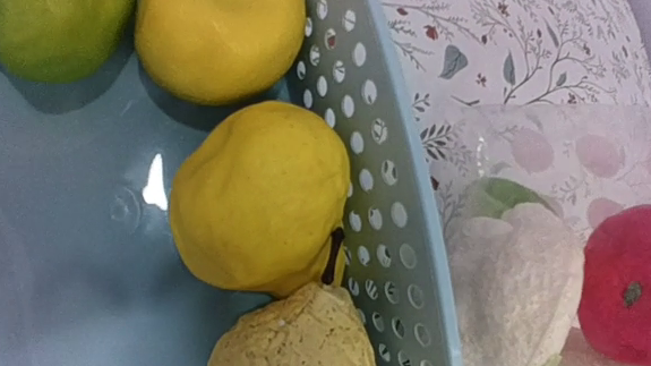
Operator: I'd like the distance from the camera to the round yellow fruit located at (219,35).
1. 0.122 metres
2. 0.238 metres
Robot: 1.
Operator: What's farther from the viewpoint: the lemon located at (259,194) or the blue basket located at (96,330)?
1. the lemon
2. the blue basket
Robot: 2.
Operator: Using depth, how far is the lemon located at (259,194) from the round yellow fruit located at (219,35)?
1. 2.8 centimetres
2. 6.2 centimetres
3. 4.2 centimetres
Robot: 2.
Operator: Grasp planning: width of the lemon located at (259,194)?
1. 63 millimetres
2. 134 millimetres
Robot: 1.
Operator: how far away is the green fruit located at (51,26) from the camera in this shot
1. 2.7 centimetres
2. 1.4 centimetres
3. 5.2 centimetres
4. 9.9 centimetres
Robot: 4.
